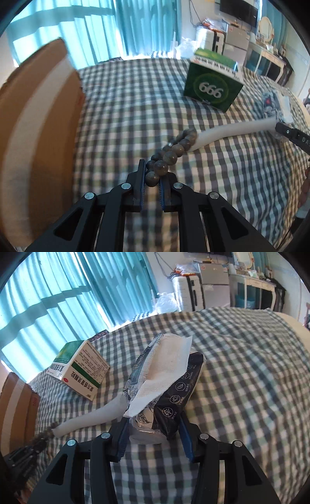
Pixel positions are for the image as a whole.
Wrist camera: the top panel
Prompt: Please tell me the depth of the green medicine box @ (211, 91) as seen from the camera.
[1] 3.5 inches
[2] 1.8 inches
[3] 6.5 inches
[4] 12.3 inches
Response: [3] 6.5 inches

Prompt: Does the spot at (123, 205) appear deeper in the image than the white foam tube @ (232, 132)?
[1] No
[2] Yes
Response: [1] No

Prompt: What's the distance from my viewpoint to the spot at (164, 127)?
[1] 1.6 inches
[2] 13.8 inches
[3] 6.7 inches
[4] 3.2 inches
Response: [3] 6.7 inches

